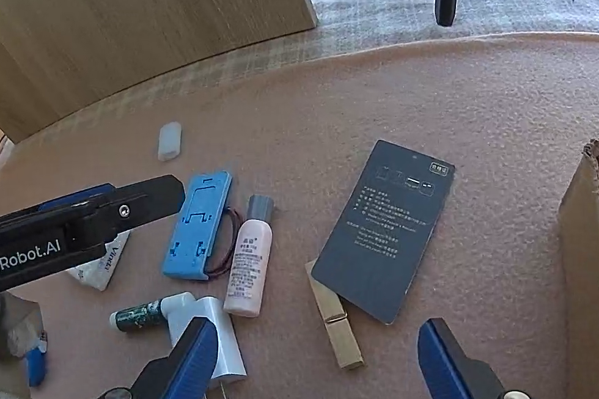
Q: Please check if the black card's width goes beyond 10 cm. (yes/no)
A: no
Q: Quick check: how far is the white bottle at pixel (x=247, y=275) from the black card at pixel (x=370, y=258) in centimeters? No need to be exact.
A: approximately 7 cm
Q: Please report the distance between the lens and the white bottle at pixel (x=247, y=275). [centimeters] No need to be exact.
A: approximately 20 cm
